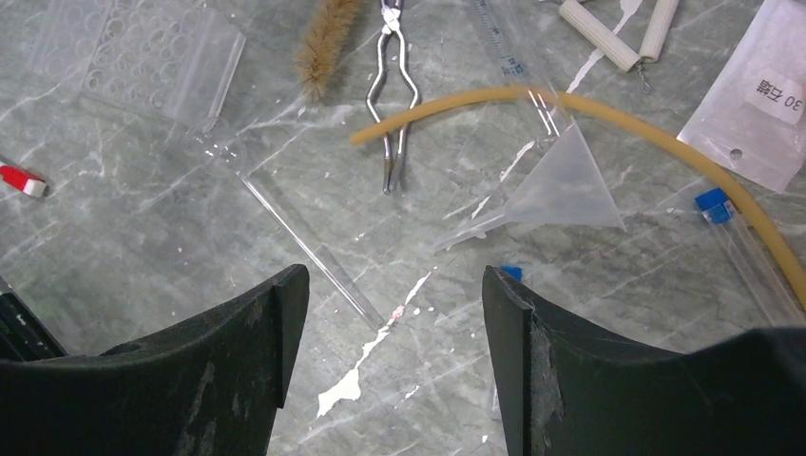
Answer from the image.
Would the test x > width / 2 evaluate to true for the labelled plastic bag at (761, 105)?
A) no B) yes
B

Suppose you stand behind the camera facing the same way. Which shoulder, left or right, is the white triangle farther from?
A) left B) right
A

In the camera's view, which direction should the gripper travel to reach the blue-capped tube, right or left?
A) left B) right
B

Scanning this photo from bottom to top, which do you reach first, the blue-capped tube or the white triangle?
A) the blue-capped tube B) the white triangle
A

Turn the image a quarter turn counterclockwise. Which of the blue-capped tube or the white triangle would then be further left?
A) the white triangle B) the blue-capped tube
A

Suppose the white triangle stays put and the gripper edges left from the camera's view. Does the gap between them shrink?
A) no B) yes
A

